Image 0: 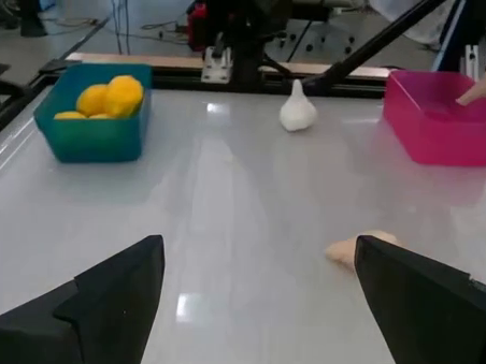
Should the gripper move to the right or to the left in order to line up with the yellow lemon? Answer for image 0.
Left
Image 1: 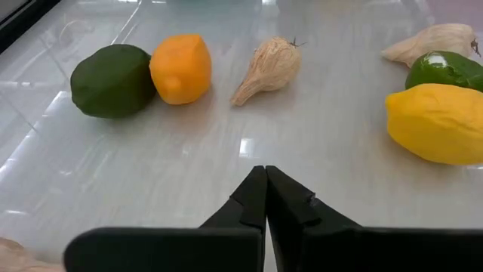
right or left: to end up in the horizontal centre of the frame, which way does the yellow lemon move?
Left
